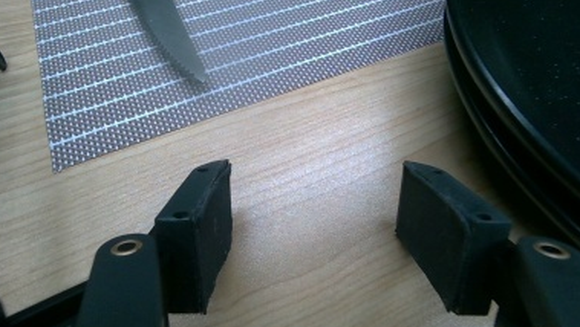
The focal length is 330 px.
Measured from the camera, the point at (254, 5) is 16.8 centimeters away.
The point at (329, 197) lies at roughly 11.4 centimeters from the camera.
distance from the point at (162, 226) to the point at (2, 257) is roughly 7.5 centimeters
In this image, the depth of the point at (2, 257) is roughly 10.1 centimeters.
